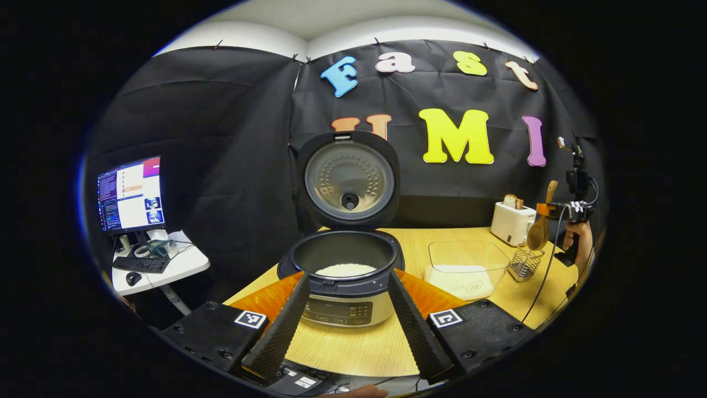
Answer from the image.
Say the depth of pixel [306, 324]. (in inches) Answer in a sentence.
The estimated depth of pixel [306, 324] from the camera is 9.8 inches.
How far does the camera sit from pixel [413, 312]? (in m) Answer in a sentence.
The z-distance from the camera to pixel [413, 312] is 0.074 meters.
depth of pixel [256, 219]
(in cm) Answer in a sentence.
Looking through the camera, pixel [256, 219] is about 82.4 centimeters away.
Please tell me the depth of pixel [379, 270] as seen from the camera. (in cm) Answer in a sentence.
The distance from the camera to pixel [379, 270] is 22.9 centimeters.
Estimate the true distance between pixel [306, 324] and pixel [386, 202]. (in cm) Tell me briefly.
Straight-line distance, pixel [306, 324] to pixel [386, 202]: 33.7 centimeters.
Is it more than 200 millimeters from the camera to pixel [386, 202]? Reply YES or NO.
YES.
